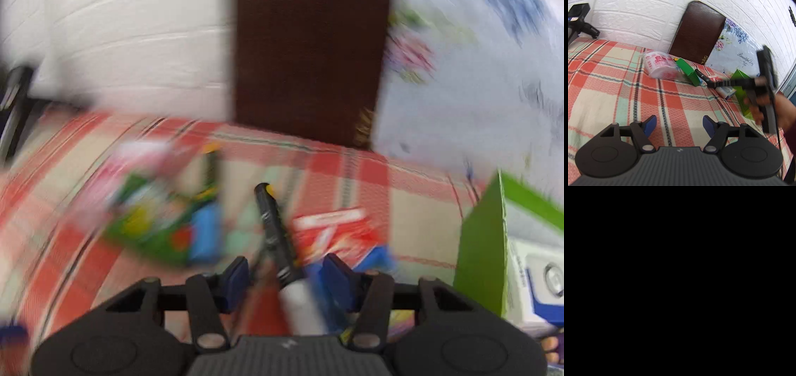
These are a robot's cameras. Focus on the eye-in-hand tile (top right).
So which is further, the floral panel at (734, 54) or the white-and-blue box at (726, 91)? The floral panel is further away.
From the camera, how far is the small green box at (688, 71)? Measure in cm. Roughly 24 centimeters.
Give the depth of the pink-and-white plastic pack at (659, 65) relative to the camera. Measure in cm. Depth: 23 centimeters.
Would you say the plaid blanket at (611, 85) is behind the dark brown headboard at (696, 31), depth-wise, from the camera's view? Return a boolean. False
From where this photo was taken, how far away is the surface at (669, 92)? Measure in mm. It's roughly 226 millimeters from the lens.
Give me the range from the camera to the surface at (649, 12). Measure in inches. Somewhere near 12 inches.
